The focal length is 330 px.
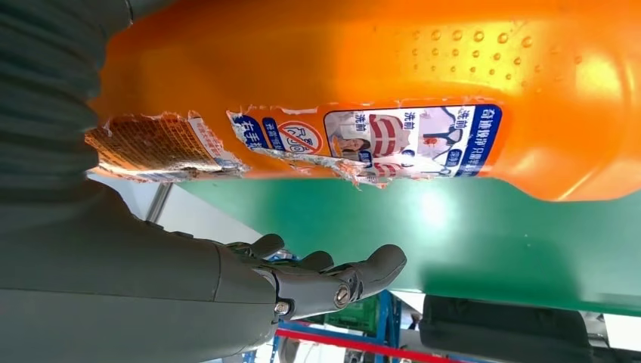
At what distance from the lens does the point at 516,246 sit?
0.328 m

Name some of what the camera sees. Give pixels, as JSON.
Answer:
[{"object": "orange bottle", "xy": [379, 76]}]

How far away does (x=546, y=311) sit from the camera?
1.698 feet
